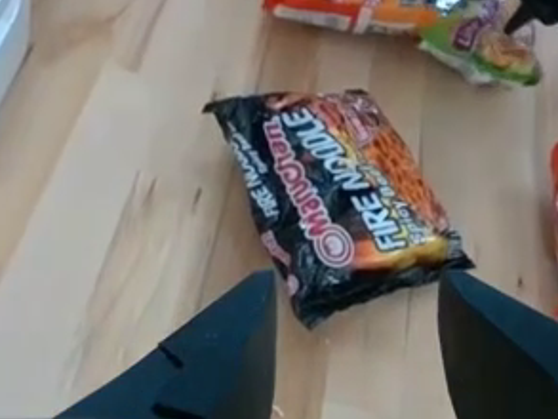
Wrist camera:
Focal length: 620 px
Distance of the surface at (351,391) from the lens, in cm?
33.4 centimetres
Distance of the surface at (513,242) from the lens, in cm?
41.7 centimetres
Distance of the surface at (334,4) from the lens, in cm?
42.6 centimetres
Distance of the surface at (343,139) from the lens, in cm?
36.5 centimetres
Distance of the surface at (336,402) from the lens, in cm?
32.9 centimetres
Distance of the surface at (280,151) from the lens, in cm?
36.0 centimetres
